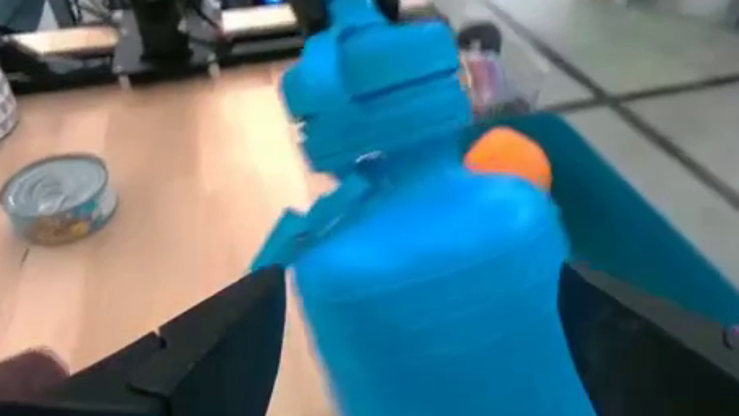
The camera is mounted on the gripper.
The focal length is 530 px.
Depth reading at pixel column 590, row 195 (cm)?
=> Roughly 43.1 cm.
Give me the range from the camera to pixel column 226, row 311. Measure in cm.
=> Roughly 8.3 cm.
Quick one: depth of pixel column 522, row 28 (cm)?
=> Roughly 276.7 cm.
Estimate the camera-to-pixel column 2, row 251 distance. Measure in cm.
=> Roughly 44.0 cm.
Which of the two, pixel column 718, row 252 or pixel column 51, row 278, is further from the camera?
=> Pixel column 718, row 252.
